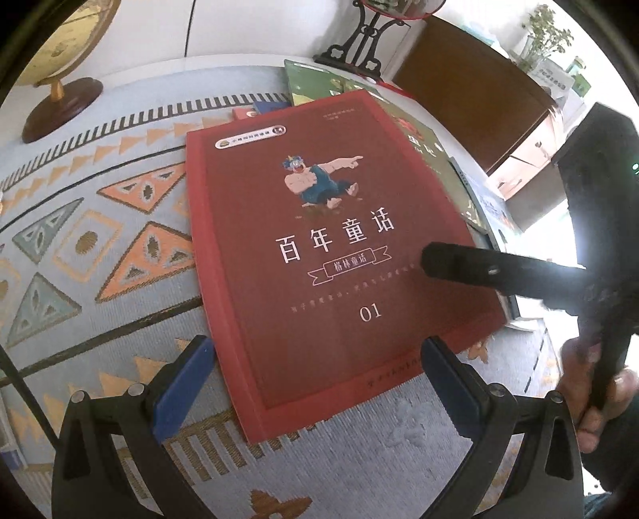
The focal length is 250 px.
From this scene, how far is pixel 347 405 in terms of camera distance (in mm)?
111

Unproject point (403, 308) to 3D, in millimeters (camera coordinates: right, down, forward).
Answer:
(48, 23, 129)

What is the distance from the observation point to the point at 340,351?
11.9cm

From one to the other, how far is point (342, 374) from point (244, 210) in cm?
10.8

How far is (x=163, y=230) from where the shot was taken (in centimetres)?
12.7

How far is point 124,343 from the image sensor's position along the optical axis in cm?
9.3

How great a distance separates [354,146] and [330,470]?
0.685 ft

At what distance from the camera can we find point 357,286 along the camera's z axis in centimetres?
13.2

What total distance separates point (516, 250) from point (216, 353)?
14.08 inches

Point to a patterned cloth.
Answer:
(100, 248)

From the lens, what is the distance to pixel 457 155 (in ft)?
1.147

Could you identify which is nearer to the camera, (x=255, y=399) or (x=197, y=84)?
(x=255, y=399)

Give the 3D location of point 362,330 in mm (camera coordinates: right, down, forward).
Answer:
(24, 33, 124)

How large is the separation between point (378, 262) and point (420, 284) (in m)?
0.028

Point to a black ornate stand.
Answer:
(360,44)

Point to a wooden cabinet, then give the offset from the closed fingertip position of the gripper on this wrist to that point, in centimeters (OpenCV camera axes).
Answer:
(471, 100), offset (33.6, -39.4, 22.8)

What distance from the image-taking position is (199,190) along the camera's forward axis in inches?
5.63

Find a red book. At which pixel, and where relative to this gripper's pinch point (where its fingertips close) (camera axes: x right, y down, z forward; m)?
(320, 256), offset (0.002, -0.041, 0.006)

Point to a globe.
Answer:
(60, 52)

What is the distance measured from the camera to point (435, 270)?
0.117m

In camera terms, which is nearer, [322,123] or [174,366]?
[174,366]

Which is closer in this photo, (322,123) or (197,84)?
(322,123)
